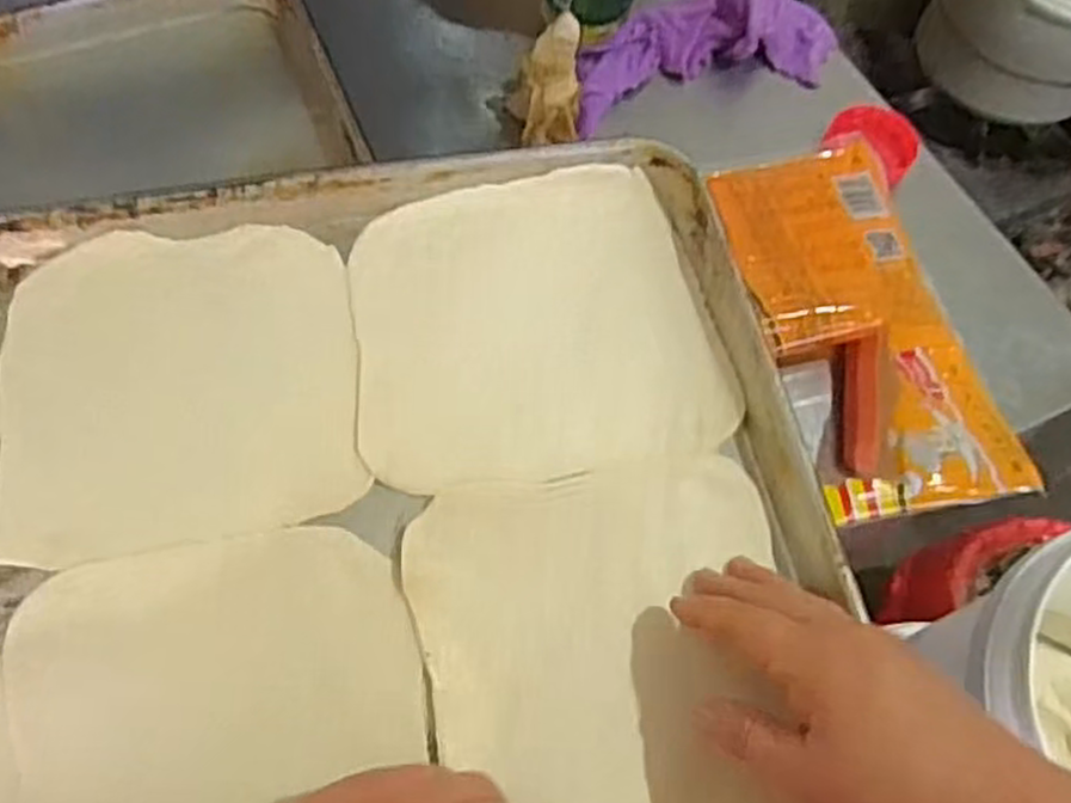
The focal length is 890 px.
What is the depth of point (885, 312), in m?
0.563
